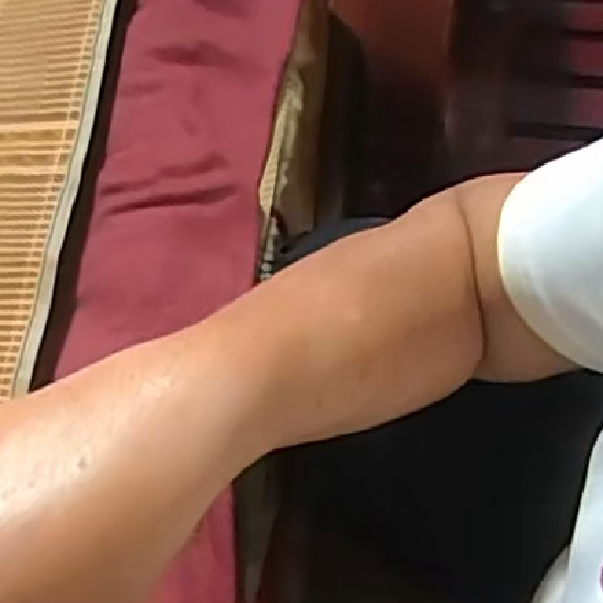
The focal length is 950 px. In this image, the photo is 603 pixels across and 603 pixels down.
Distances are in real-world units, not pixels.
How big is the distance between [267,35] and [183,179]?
4.88 inches

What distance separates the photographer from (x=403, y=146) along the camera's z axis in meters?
0.764

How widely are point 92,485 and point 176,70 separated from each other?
1.335ft

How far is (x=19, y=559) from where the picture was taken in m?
0.233

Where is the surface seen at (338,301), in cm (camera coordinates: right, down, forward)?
(1.4, 0.0, 34.9)

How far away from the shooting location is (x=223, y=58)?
0.615 metres

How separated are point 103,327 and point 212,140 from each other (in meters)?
0.132

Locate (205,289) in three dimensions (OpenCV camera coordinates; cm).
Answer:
(-5.7, -0.7, 56.0)

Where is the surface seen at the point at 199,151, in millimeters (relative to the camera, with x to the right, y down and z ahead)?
(-62, -90, 577)

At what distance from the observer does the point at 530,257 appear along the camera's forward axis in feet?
1.192

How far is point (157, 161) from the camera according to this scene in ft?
1.890

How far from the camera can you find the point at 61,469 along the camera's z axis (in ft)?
0.816

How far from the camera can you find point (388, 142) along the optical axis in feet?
2.480

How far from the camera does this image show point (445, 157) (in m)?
0.776

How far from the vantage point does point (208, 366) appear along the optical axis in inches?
11.03
